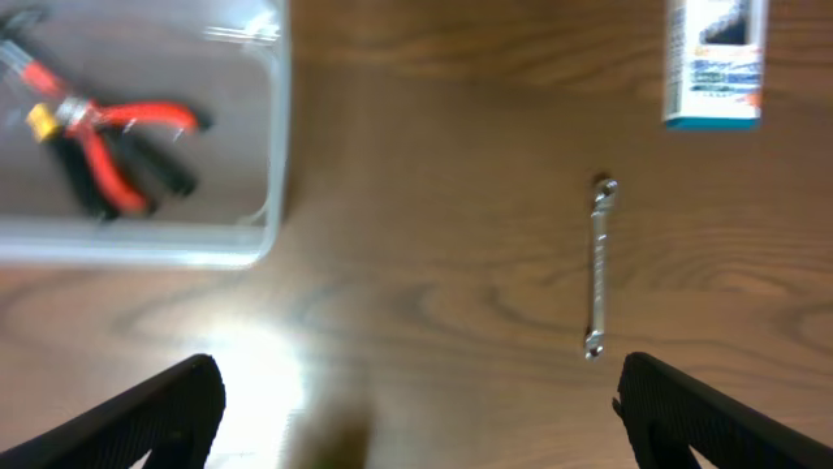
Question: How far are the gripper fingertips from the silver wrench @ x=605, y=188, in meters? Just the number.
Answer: 0.349

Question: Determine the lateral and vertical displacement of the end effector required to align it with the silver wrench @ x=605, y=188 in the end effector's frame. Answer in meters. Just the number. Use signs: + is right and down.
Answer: 0.175, 0.052

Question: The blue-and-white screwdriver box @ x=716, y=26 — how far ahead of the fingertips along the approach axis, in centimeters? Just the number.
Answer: 34.0

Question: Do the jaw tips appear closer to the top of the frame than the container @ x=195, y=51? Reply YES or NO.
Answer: NO

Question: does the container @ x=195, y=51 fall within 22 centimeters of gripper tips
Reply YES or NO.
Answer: NO

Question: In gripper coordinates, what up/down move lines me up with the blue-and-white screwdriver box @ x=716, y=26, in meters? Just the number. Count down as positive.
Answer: -0.083

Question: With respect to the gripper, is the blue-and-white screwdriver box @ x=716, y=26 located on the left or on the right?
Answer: right

